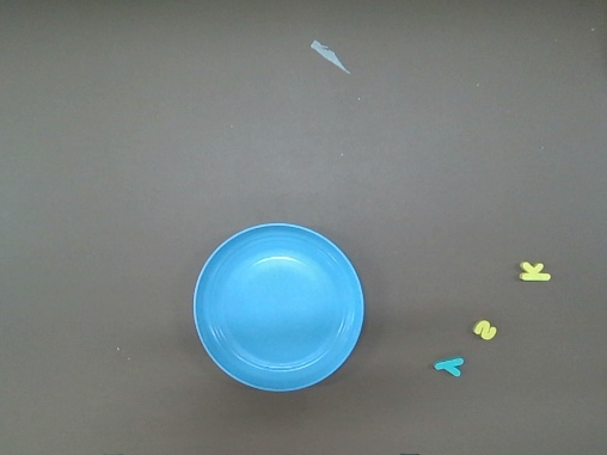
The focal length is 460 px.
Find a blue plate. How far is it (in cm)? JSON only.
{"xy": [277, 296], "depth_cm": 55.5}
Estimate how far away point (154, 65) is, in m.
0.531
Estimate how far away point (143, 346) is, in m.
0.574
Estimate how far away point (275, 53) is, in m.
0.526
